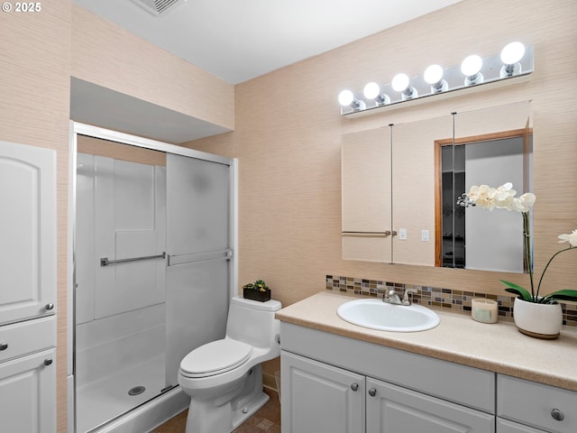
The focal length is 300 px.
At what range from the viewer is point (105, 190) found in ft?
8.19

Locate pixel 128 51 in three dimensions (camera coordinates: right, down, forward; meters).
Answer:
(-0.96, -0.99, 1.80)

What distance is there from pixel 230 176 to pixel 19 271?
148cm

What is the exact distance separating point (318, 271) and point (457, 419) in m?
1.08

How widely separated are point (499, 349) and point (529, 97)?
1126mm

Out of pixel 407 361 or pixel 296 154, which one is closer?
pixel 407 361

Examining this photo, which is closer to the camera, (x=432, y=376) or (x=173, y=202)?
(x=432, y=376)

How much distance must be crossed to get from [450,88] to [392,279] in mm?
1056

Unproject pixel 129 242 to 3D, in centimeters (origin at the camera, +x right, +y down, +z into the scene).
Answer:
(-139, 23, 263)

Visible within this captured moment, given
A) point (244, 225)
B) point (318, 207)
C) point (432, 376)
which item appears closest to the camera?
point (432, 376)

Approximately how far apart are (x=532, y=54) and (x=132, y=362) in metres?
3.34

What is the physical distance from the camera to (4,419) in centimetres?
120

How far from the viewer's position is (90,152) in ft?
7.89

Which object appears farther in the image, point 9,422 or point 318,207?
point 318,207

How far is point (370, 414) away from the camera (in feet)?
4.21

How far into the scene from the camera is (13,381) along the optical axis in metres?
1.23

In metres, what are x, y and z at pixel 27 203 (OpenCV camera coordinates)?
(-1.12, -0.06, 1.29)

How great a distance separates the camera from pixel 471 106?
1522 mm

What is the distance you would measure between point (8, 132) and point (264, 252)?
1572 mm

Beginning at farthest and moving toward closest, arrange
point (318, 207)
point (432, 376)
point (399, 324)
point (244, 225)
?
point (244, 225), point (318, 207), point (399, 324), point (432, 376)

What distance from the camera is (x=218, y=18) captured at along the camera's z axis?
1.67 meters

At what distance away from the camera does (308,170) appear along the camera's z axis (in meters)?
2.06

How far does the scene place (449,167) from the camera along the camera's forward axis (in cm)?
152
